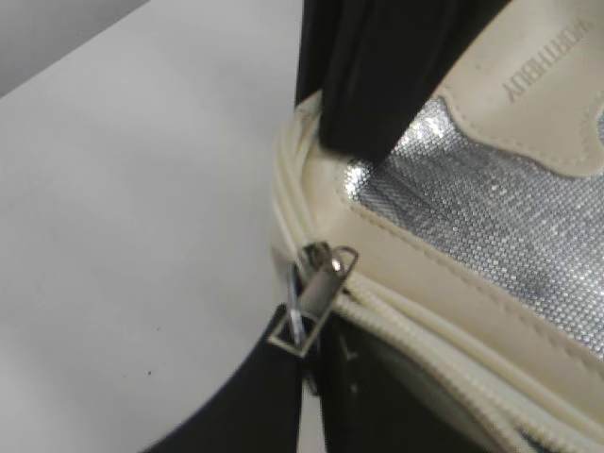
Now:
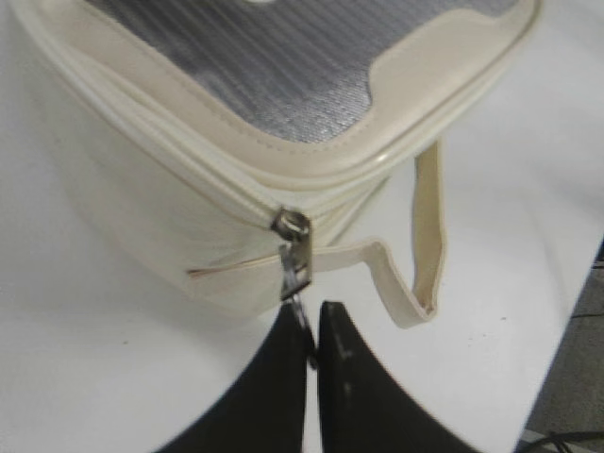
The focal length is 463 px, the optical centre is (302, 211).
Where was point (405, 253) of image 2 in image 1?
out of view
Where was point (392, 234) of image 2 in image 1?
out of view
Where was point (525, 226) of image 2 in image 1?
out of view
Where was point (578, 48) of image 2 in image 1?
out of view
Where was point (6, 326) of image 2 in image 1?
out of view
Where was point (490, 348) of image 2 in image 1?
out of view
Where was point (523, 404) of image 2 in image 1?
out of view
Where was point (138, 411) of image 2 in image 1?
out of view
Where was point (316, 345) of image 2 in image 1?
on the gripper
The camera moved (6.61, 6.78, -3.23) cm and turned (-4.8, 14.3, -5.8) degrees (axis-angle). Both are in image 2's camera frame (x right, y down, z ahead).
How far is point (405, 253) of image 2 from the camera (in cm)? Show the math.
In image 1: out of view, so can't triangulate
Depth ≈ 28.5 cm
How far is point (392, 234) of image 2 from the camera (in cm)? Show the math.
In image 1: out of view, so can't triangulate
Depth ≈ 28.9 cm
